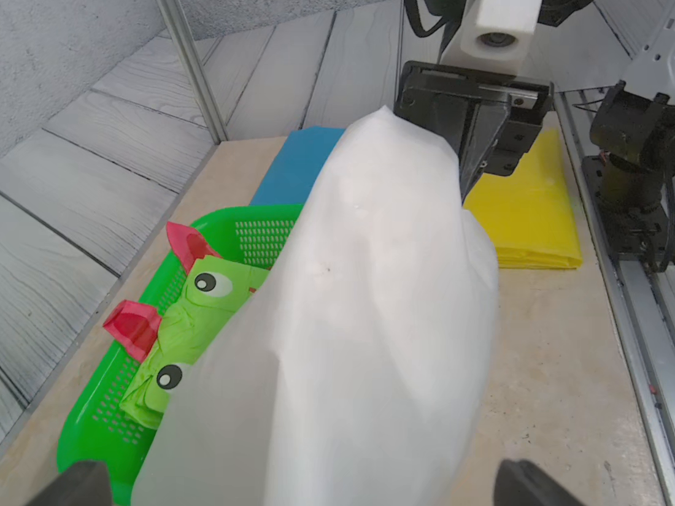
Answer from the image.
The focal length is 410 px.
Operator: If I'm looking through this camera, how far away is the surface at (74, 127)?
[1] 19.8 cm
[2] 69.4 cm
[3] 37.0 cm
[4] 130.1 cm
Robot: [2]
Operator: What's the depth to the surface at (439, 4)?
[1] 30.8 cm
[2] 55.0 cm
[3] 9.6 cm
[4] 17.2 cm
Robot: [1]
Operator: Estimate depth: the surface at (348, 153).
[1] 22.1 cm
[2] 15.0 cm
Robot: [1]
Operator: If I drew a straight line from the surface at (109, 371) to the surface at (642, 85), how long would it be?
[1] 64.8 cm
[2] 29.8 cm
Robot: [1]
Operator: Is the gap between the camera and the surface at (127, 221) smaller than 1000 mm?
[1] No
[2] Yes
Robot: [2]
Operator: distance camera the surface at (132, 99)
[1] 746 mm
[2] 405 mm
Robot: [1]
